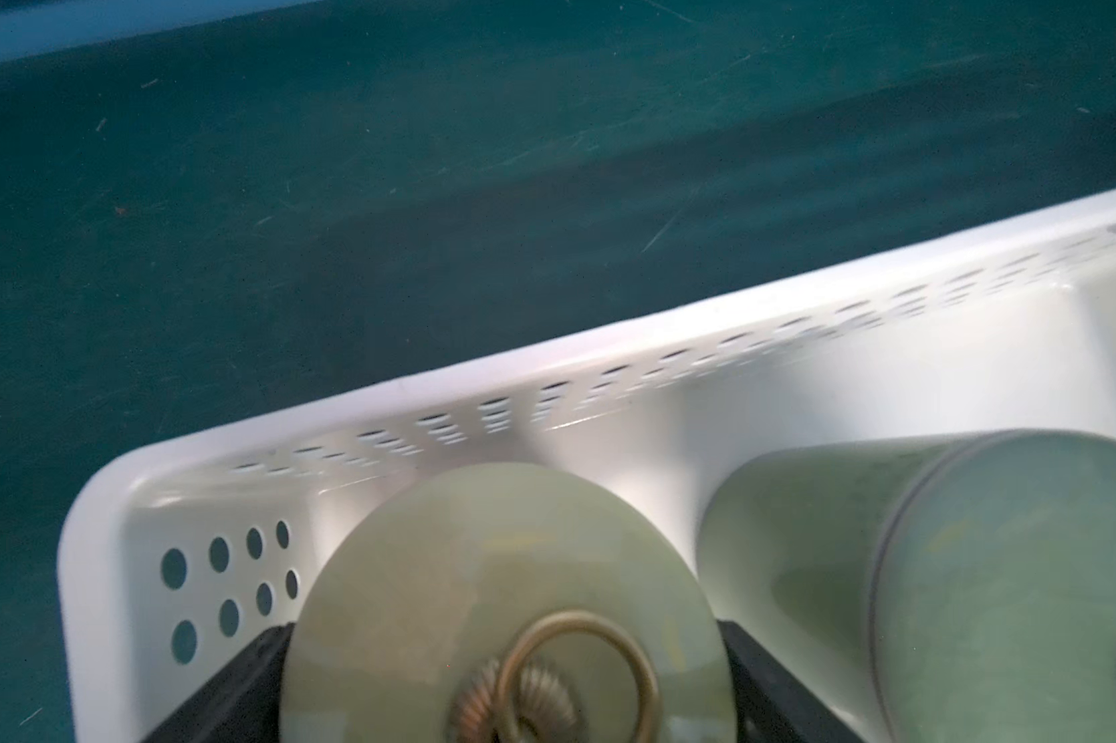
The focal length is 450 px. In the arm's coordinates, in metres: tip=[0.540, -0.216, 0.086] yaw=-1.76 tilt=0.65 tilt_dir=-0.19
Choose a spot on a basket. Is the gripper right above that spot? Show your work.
Basket: at (993, 327)
Spot straight below the gripper: (505, 630)
Gap right in the picture ~ 0.186 m
Gap up in the picture ~ 0.080 m
Picture right, in the arm's axes = (cos(yaw), sin(yaw)) = (cos(-1.76), sin(-1.76)) = (-0.188, -0.982)
Picture up, in the arm's axes = (-sin(yaw), cos(yaw)) = (0.982, -0.188)
Move = gap right * picture right + gap up * picture up = 0.186 * (-0.188, -0.982) + 0.080 * (0.982, -0.188) = (0.044, -0.198) m
Target = tip + move = (0.540, -0.216) + (0.044, -0.198) = (0.584, -0.414) m
Length of the move = sqrt(0.044**2 + (-0.198)**2) = 0.203 m
Lined up (within 0.02 m)? 0.203 >= 0.02, so no
